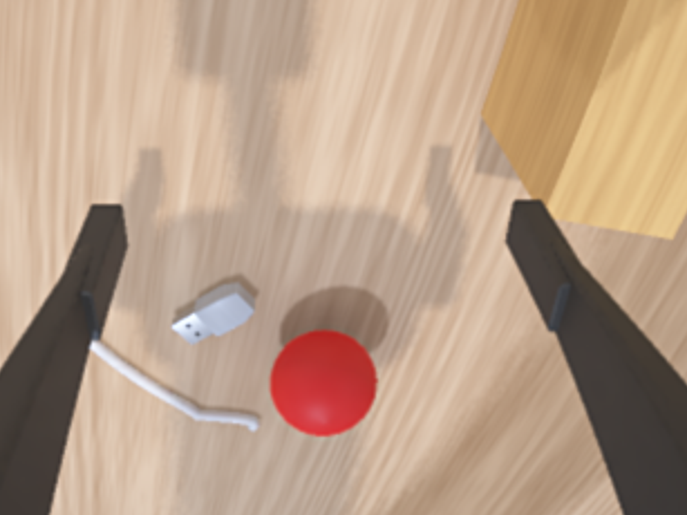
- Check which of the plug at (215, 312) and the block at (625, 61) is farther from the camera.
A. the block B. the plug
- B
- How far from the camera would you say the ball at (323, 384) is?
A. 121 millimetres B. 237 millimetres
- B
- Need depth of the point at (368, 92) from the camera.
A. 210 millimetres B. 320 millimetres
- A
